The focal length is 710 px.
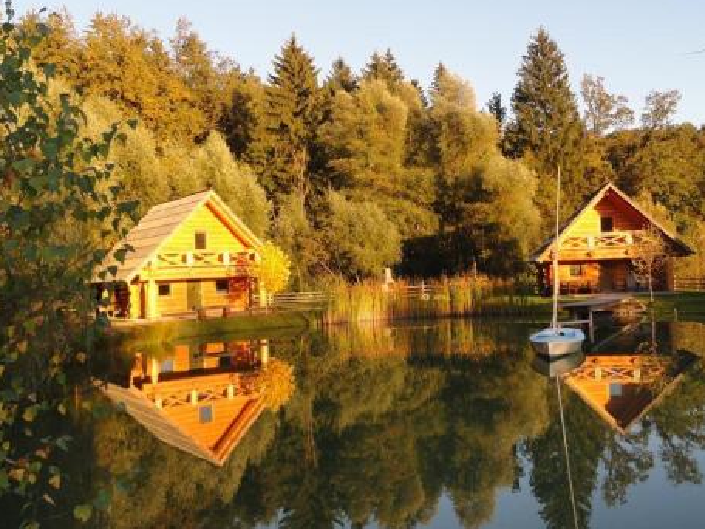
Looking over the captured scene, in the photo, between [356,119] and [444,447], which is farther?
[356,119]

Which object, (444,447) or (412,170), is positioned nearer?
(444,447)

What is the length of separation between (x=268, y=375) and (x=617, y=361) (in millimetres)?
10156

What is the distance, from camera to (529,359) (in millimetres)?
21103

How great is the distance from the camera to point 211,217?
1387 inches

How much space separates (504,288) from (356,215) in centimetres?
1040

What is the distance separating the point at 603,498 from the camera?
9.79m

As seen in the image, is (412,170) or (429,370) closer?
(429,370)

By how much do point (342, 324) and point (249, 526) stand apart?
78.9 ft

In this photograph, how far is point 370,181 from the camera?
4678cm

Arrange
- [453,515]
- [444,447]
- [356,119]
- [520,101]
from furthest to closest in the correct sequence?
[520,101] > [356,119] > [444,447] > [453,515]

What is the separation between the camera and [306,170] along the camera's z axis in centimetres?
5608

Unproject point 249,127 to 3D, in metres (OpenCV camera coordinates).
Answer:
(-7.93, -10.58, 54.62)

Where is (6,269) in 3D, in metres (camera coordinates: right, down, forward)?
(-1.76, 0.03, 3.65)

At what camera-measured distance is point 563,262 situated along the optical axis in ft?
127

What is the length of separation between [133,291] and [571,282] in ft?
75.6

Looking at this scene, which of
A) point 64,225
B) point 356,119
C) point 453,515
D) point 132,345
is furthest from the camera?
point 356,119

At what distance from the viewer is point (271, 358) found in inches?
937

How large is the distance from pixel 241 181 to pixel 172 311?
999cm

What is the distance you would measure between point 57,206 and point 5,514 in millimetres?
7779

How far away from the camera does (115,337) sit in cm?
2457

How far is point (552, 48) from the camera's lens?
57221mm

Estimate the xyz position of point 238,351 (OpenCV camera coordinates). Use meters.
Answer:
(-4.07, 3.12, 25.54)
